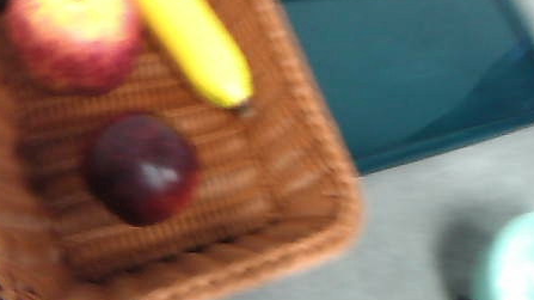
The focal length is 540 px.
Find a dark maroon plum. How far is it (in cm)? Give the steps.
Location: (141, 166)
Opposite edges: (102, 129), (182, 209)
Size in the image = √((182 - 102)² + (209 - 129)²) = 113 px
Physical size ≈ 5.7 cm
Depth = focal length × physical size / size in the image = 540 × 5.7 / 113 = 27.2 cm
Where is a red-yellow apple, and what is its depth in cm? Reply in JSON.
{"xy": [72, 19], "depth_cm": 27.9}
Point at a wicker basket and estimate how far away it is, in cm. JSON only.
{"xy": [59, 264], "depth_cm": 29.6}
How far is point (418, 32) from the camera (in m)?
0.460
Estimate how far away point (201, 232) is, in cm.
33.0
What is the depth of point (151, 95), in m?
0.351
